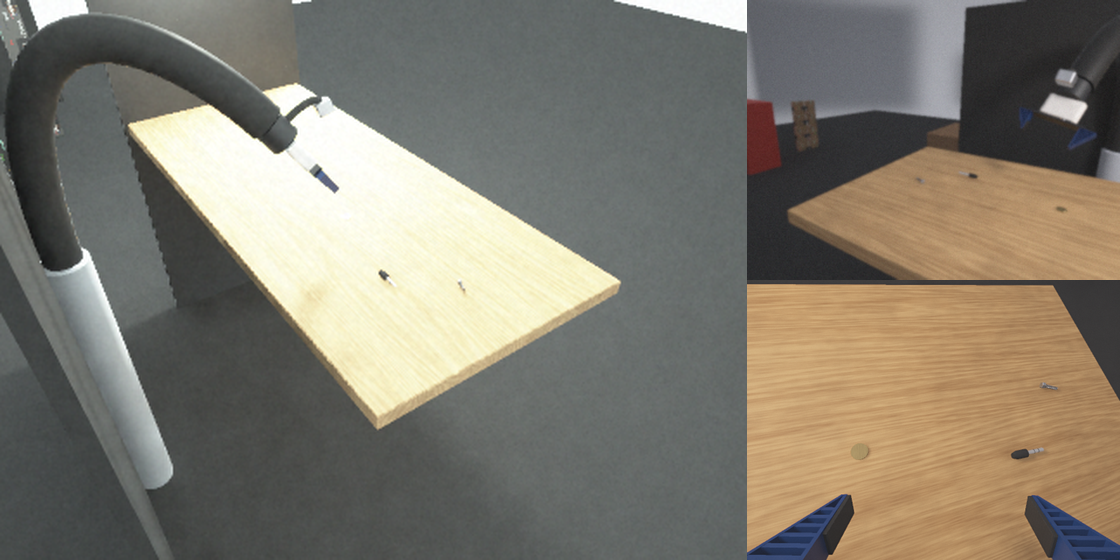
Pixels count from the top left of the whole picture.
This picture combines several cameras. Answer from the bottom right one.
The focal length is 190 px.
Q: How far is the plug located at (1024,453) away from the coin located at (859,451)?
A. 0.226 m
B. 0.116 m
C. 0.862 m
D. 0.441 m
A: A.
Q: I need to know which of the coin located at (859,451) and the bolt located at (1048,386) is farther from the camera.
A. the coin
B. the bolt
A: B.
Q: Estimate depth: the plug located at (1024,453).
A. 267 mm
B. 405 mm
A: A.
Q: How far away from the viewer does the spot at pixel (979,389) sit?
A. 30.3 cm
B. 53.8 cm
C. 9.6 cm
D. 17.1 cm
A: A.
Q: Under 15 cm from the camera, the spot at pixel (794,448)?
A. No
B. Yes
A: A.
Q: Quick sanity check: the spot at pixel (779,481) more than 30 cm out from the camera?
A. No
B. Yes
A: A.
